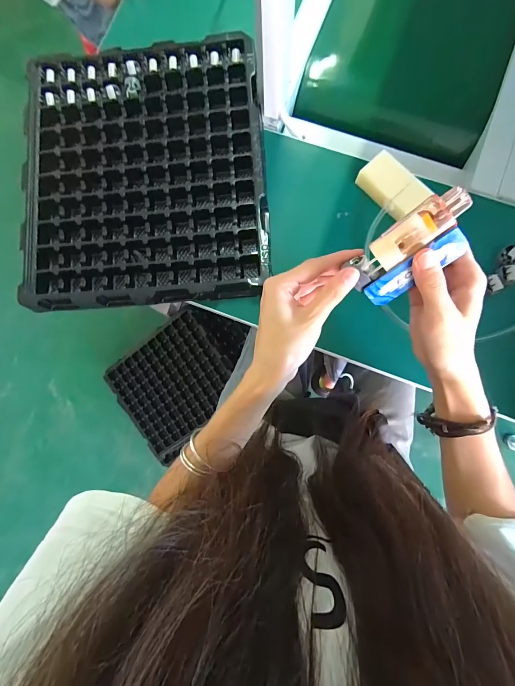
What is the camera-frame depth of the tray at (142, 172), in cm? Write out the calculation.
Opposite edges: (144, 47), (142, 306)
True span parallel to the image plane ≈ 39.4 cm
Span in pixels = √((144 − 142)² + (306 − 47)²) = 259 px
Focal length ≈ 310 px
Distance = focal length × true span ÷ span in pixels = 310 × 39.4 ÷ 259 = 47.2 cm
